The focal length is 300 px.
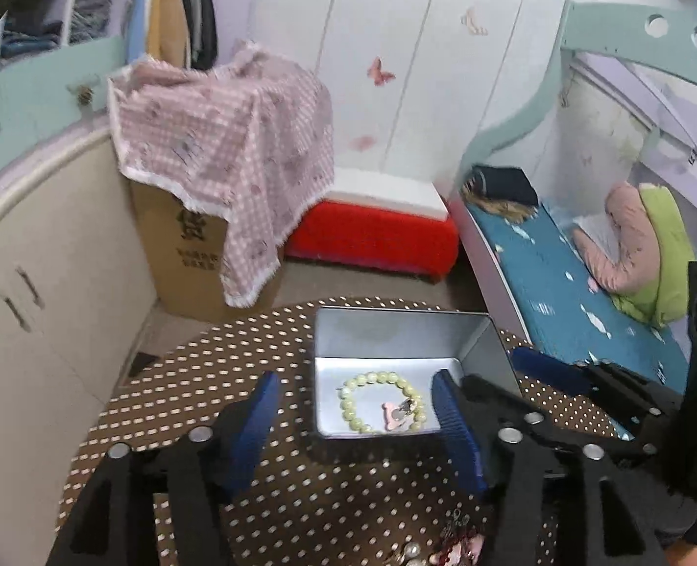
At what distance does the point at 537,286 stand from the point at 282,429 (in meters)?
1.00

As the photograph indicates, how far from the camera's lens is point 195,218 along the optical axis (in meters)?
0.81

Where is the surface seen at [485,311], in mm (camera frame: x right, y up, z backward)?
(682, -135, -1402)

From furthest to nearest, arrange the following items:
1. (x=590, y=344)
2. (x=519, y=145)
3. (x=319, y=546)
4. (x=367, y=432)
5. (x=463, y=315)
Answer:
(x=519, y=145), (x=590, y=344), (x=463, y=315), (x=367, y=432), (x=319, y=546)

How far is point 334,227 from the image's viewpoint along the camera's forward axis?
4.150 feet

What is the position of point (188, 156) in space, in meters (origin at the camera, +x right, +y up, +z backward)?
(-0.400, 0.321, -0.637)

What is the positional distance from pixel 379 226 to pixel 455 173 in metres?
0.57

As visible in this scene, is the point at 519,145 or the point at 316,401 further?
the point at 519,145

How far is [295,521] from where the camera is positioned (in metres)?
0.15

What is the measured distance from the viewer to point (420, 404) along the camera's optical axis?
9.15 inches

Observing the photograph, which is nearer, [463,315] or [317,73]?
[463,315]

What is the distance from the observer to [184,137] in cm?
61.2

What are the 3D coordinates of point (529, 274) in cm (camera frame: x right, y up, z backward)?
(64.8, 3.6, -94.8)

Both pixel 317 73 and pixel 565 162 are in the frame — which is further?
pixel 565 162

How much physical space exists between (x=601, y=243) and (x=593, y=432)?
128.0cm

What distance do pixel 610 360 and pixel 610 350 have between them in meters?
0.06

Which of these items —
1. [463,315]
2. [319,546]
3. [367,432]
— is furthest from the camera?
[463,315]

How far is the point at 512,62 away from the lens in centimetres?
99.1

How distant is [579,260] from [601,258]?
0.12 m

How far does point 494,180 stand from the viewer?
120.2cm

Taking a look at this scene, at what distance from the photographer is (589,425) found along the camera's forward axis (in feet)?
0.75

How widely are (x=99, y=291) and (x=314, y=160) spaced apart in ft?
3.01

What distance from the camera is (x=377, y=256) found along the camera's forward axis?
136.5 centimetres
